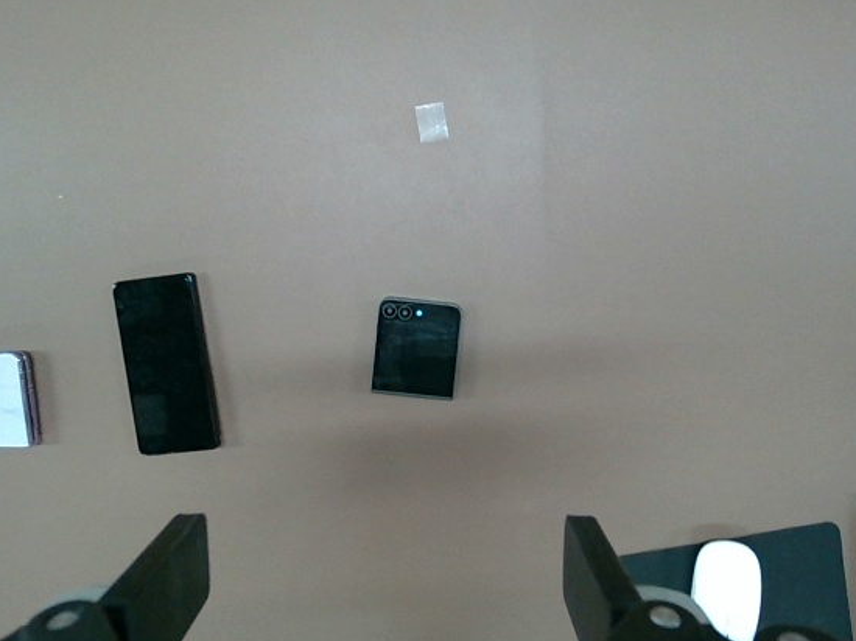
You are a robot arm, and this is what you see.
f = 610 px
**The black flip phone near 159,315 closer than 0.2 m to the fingertips?**
No

